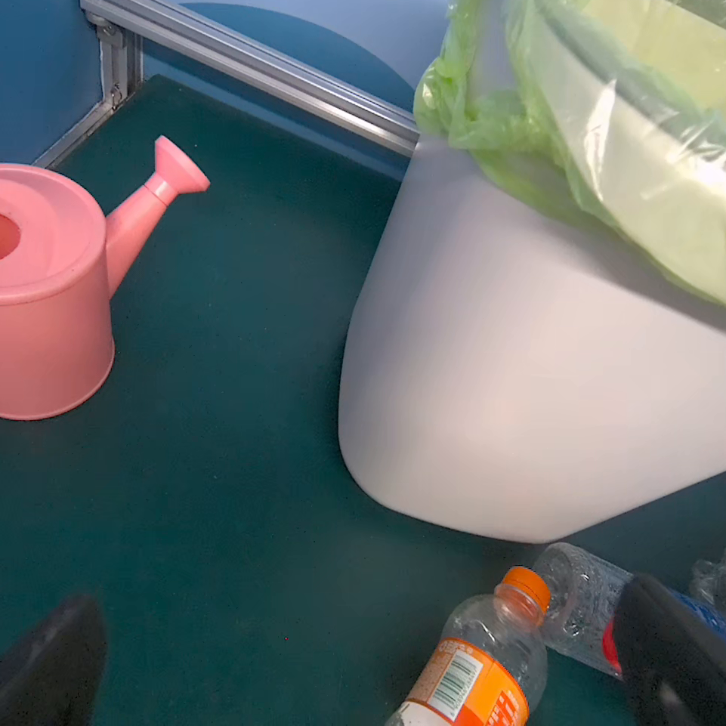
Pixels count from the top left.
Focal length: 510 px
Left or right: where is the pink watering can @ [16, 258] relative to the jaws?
left
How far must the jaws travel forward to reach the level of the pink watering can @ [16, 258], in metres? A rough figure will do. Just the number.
0.18
